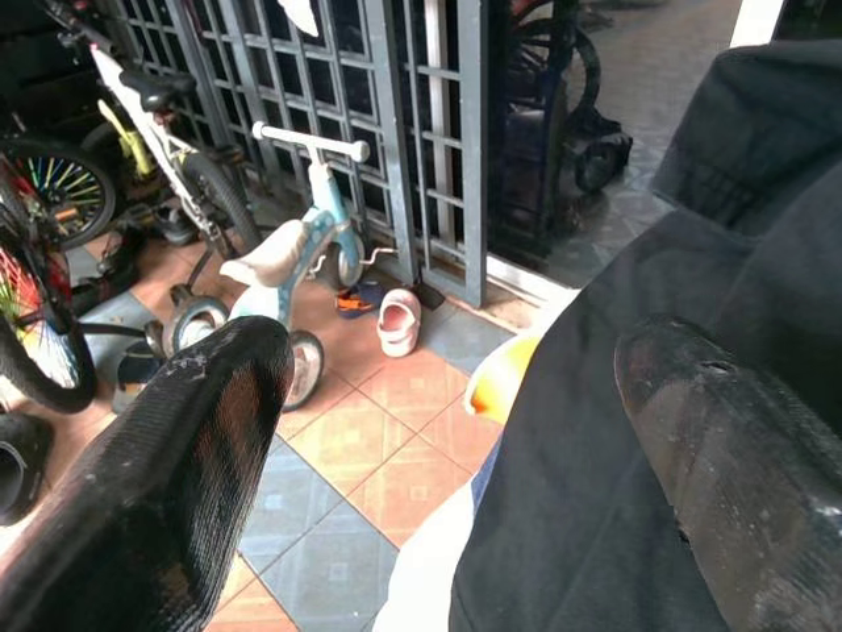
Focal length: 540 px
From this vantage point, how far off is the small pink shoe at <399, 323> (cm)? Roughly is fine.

120 cm.

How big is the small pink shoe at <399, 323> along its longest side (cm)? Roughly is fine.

15 cm.

